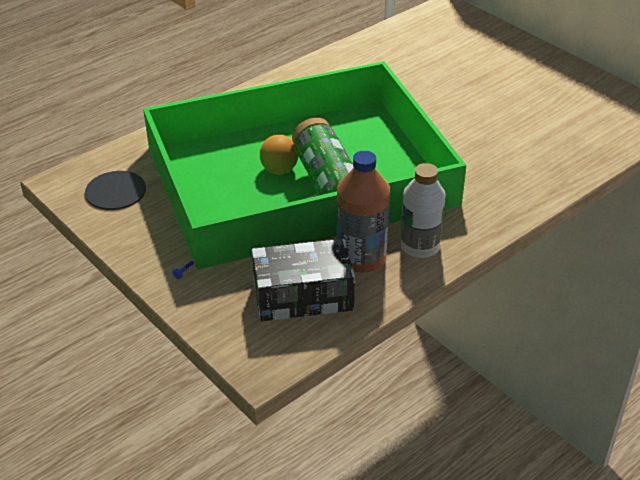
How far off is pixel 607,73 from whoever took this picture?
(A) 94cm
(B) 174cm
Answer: B
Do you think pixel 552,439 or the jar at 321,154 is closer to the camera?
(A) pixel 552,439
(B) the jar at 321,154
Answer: B
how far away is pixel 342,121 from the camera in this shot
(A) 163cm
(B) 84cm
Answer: A
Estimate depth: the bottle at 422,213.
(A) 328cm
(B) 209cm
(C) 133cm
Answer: C
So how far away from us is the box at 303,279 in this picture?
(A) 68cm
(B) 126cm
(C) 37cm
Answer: B
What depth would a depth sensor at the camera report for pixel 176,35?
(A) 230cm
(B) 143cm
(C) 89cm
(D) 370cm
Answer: D
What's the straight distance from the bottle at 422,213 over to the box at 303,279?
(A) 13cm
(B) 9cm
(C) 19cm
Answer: C
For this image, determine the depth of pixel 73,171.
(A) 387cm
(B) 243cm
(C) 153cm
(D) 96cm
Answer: C
